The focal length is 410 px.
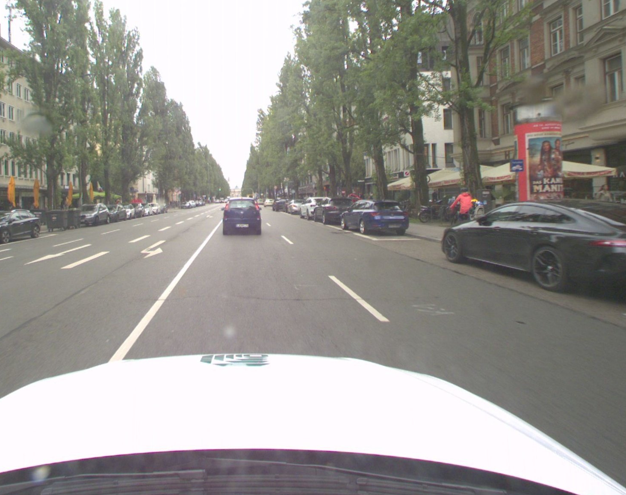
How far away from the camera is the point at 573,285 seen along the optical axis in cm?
735

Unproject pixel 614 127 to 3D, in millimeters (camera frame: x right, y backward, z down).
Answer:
(12501, -20264, -5210)

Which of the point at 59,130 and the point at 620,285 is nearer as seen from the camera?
the point at 620,285

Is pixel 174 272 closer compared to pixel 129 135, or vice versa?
pixel 174 272

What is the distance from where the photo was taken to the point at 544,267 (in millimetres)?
7931

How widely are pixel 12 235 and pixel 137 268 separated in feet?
40.6

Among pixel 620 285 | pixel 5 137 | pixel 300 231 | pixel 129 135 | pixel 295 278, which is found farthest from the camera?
pixel 129 135

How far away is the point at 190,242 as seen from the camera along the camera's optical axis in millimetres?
14144

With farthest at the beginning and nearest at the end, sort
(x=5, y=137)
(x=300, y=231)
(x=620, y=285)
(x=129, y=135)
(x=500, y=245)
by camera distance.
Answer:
(x=129, y=135), (x=5, y=137), (x=300, y=231), (x=500, y=245), (x=620, y=285)

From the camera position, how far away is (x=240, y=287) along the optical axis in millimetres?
7198

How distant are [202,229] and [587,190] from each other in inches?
954

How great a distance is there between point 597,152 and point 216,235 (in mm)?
18929

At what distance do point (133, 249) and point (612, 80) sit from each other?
71.0ft

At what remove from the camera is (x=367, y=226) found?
1725cm

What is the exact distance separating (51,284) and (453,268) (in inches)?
319

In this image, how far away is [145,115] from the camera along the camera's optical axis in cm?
5254

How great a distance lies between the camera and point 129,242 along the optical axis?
14720 millimetres

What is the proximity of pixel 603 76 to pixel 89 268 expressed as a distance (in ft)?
74.2

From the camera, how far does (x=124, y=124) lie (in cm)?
5033

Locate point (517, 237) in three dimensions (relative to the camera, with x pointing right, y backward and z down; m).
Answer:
(3.44, -8.22, -0.23)

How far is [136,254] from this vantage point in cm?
1089

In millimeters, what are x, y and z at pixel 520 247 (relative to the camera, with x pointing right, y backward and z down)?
(3523, -8301, -55)

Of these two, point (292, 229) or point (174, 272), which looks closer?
point (174, 272)
